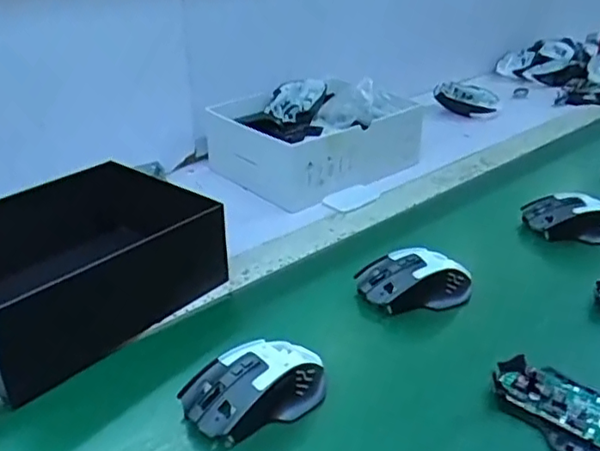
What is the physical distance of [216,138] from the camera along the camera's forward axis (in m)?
0.84

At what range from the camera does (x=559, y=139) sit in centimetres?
93.1

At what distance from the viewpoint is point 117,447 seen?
43.3 cm

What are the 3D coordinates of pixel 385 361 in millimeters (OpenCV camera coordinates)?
(73, 116, 523)

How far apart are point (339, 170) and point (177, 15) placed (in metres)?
0.32

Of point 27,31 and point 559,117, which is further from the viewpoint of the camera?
point 559,117

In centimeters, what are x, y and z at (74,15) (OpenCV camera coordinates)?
(-31.2, -29.1, 84.7)

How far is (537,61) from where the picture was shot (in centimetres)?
126.0

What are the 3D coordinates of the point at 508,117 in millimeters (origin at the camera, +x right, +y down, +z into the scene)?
(348, -180, 1022)

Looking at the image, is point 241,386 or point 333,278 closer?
point 241,386

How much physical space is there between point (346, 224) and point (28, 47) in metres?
0.52

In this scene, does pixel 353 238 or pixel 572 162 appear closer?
pixel 353 238

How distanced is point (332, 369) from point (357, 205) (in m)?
0.30

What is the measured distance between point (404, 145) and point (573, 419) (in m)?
0.48

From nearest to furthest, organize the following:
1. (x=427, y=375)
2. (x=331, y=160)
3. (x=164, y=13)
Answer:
(x=427, y=375)
(x=331, y=160)
(x=164, y=13)

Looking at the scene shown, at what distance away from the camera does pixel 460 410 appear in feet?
1.55

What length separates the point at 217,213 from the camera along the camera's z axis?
586 millimetres

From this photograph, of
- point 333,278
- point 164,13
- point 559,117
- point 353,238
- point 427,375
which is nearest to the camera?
point 427,375

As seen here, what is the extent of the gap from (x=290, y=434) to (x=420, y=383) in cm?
12.5

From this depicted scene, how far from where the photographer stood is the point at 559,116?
1031mm

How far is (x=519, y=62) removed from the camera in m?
1.28

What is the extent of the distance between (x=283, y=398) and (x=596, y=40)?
1.30 metres

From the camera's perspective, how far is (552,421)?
0.44 meters
